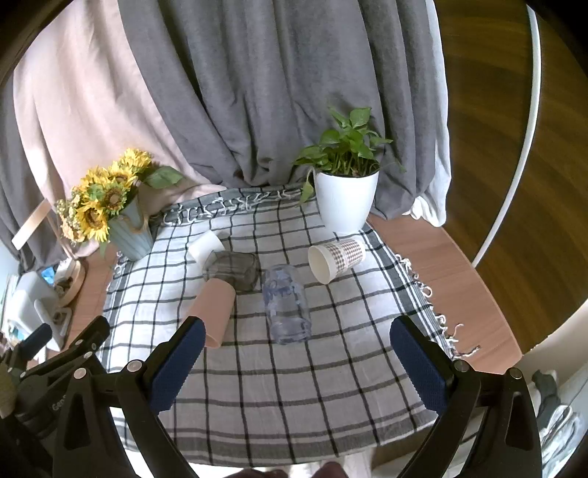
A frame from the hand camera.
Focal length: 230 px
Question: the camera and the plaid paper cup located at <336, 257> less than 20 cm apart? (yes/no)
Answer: No.

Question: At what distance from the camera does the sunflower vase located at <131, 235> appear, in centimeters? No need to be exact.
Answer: 45 cm.

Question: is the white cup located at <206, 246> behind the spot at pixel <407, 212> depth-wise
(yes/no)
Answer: No.

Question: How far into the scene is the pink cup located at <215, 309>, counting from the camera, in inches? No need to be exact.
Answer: 13 in.

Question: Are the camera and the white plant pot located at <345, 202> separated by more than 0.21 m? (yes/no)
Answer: Yes.

